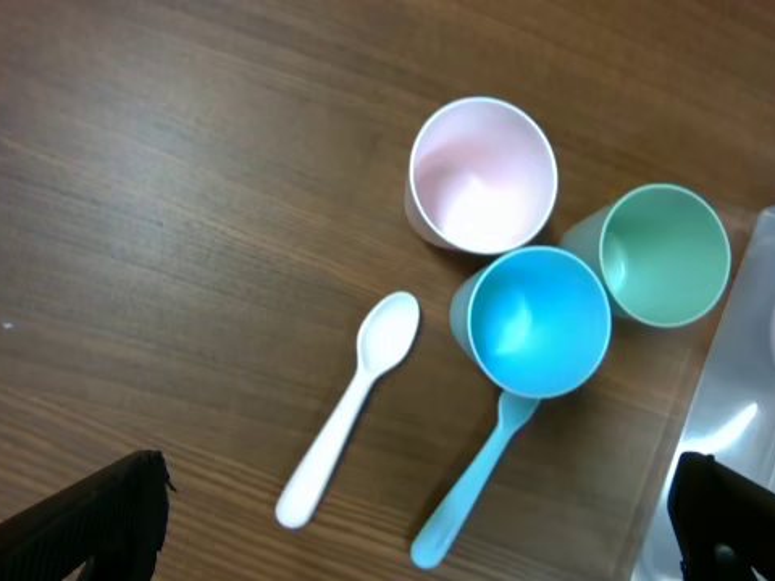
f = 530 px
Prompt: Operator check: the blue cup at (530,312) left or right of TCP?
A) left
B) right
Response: B)

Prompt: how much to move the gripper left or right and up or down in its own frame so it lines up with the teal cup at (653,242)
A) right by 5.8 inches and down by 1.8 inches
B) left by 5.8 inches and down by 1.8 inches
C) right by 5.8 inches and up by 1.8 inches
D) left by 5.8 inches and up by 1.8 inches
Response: A)

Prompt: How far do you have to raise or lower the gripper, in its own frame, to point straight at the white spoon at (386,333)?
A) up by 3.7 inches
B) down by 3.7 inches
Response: B)

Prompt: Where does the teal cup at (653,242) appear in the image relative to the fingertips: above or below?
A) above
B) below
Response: A)

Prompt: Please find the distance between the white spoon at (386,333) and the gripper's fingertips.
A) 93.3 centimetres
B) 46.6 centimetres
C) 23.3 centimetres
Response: C)

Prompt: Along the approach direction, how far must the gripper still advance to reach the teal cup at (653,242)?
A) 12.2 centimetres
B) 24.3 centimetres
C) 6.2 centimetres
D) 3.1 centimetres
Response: B)

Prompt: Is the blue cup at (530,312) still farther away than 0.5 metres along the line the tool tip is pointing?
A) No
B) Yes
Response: A)

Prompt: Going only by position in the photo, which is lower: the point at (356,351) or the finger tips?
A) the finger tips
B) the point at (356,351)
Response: A)

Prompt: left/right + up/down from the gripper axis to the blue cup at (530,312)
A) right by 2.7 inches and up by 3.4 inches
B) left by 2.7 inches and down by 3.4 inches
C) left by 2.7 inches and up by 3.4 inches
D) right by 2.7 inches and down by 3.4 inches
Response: D)

